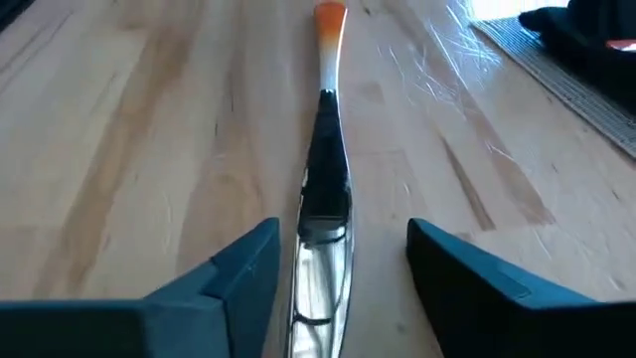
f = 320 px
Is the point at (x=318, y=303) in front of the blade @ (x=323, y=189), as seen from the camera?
Yes
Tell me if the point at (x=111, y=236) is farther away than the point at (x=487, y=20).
No
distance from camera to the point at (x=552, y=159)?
13.3 cm, roughly.
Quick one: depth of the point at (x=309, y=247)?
Maybe 10.5 cm.
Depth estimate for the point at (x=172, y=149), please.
Approximately 14.2 cm.
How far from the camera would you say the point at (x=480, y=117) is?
I'd say 15.0 cm.
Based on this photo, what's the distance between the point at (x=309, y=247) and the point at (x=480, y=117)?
Close to 10.4 cm.
